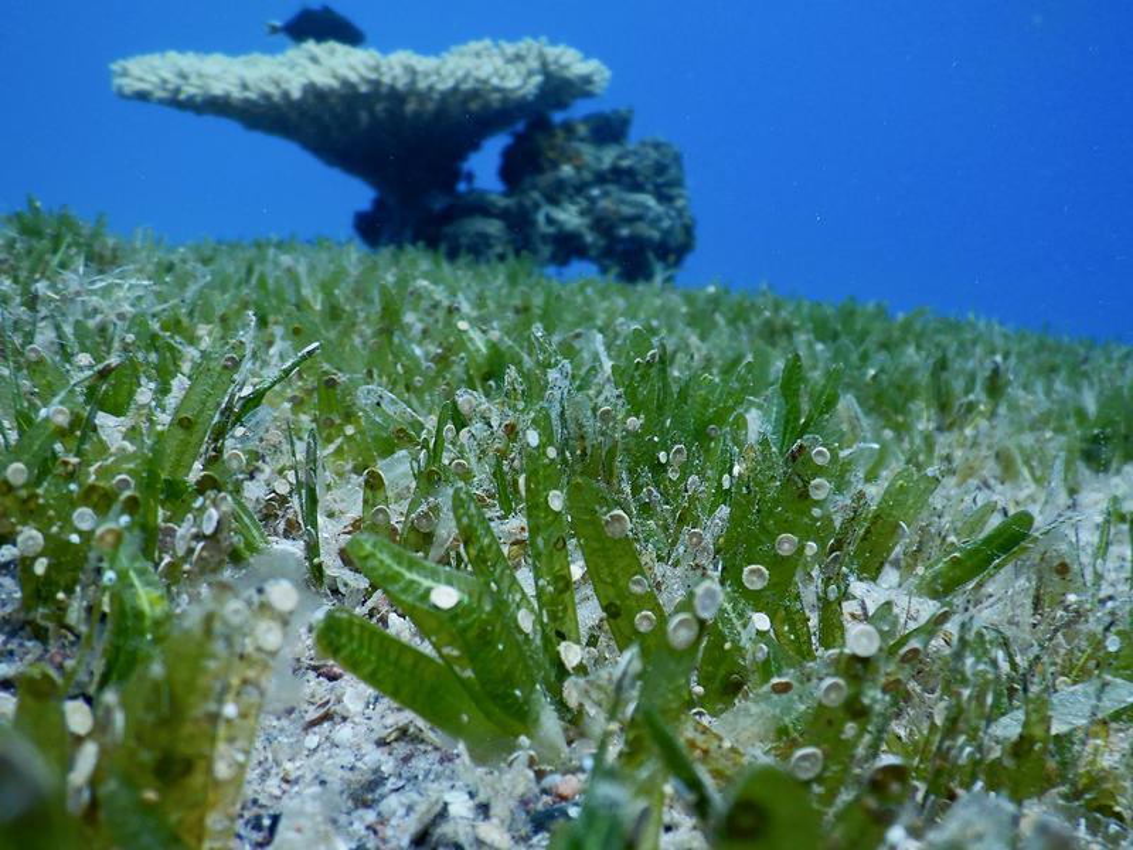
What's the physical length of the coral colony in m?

0.72m

